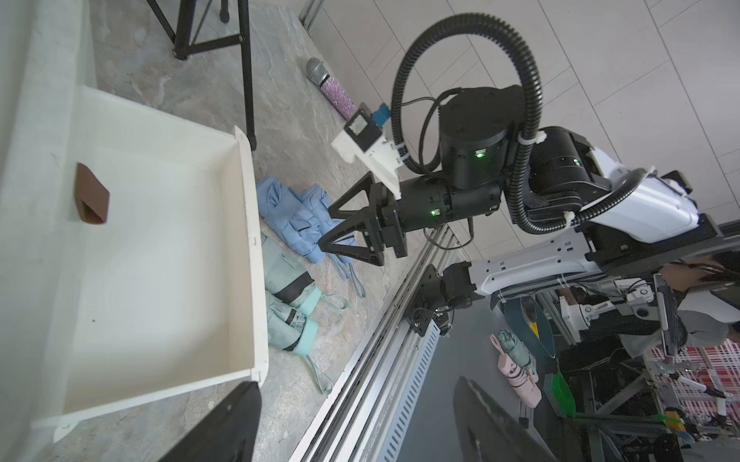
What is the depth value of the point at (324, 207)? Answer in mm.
494
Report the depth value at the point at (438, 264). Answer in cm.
75.4
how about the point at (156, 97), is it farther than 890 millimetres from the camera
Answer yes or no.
no
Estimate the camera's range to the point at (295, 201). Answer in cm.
45.3
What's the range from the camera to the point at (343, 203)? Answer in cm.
37.2
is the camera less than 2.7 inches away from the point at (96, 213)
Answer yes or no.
no
